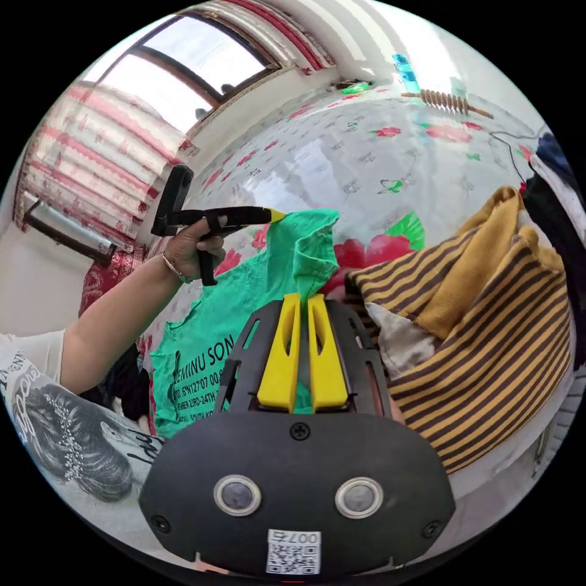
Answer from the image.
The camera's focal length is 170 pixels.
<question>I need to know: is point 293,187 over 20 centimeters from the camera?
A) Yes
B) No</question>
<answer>A)</answer>
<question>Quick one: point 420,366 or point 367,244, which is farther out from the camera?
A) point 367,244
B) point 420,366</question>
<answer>A)</answer>
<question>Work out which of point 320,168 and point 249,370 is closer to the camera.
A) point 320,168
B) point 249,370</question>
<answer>B)</answer>
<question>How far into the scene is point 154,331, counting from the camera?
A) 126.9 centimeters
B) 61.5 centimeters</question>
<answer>B)</answer>
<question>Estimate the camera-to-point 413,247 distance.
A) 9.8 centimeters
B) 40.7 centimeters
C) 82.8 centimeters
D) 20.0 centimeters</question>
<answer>D)</answer>
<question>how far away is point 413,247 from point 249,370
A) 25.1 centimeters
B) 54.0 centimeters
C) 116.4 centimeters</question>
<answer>A)</answer>
